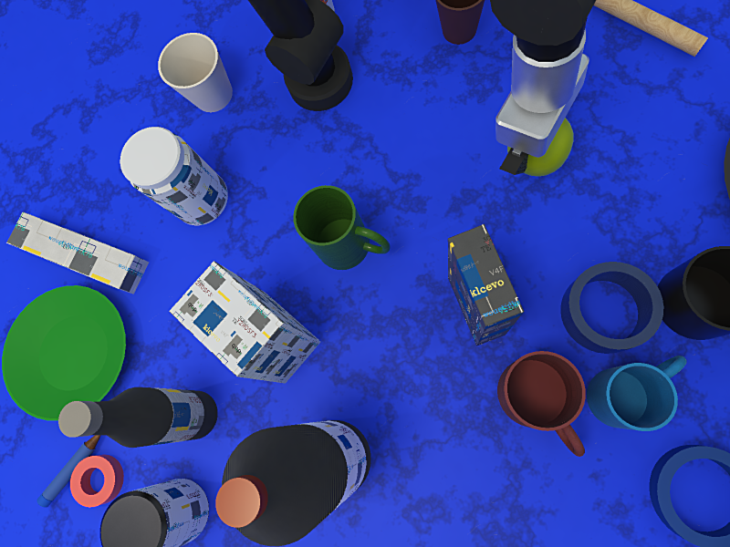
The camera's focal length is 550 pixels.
[request] Distance of the marker @ <67, 472> relative to the box @ <78, 252>? Answer in inches. Round it. Number only.
[reply] 11
[request] Camera distance of the plate @ <63, 351>? Answer in inches. Round it. Number only.
[reply] 29
[request] Depth to the marker @ <67, 472>, please. Answer in inches. Round it. Number only.
[reply] 27
[request] how far away is the mug @ <635, 395> from the camera in this shot
Answer in inches. Round it. Number only.
[reply] 24
[request] How far is the mug @ <635, 395> from the plate @ <63, 351>? Answer in inches. Round it. Number only.
[reply] 28
[request] For this image, determine the depth of the spot at <314, 238>. Answer in inches. Round it. Number only.
[reply] 27
